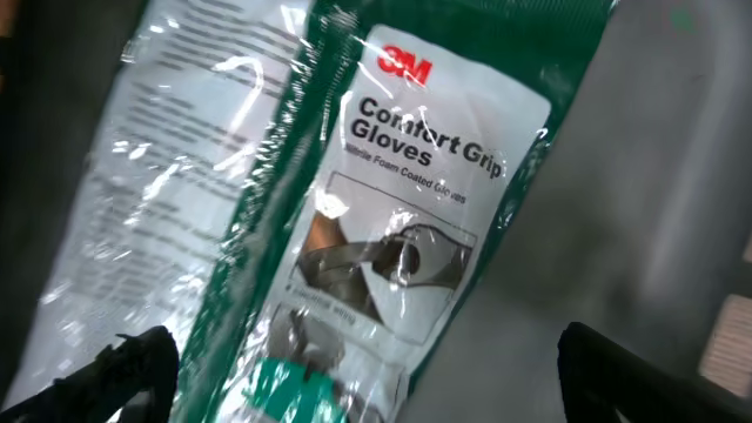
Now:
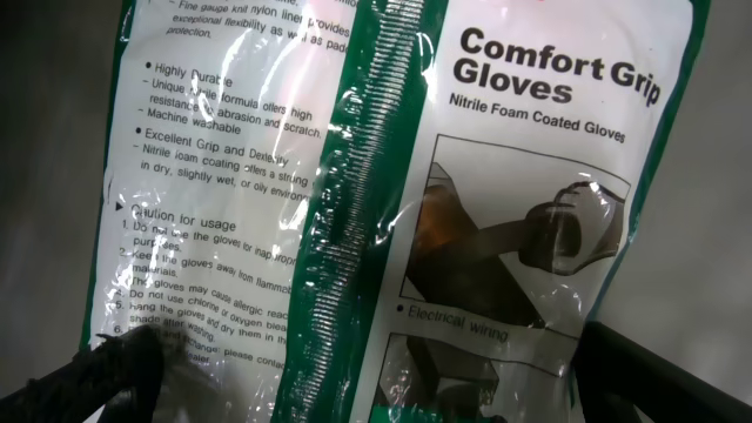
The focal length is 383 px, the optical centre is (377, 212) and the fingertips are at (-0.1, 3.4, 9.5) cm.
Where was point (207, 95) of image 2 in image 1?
[174, 113]
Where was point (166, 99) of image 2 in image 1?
[144, 110]
